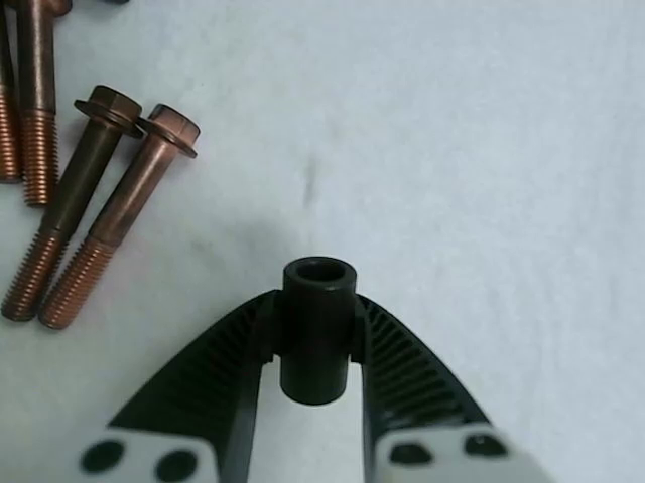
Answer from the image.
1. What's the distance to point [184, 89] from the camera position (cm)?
15.3 centimeters.
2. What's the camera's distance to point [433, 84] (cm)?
16.2 centimeters.
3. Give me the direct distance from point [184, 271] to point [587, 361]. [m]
0.140 meters.
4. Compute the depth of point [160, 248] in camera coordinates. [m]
0.147 meters.
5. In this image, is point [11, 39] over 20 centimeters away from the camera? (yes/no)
No.
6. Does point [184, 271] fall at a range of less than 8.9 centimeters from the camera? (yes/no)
No.
